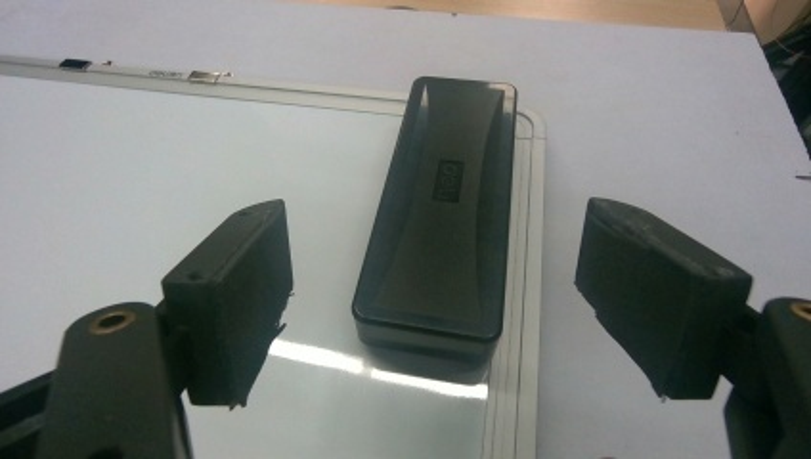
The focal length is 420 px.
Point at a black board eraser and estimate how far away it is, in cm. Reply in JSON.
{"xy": [429, 293], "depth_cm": 14.1}
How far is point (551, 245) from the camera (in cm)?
19.3
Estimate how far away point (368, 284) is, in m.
0.14
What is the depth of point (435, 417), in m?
0.15
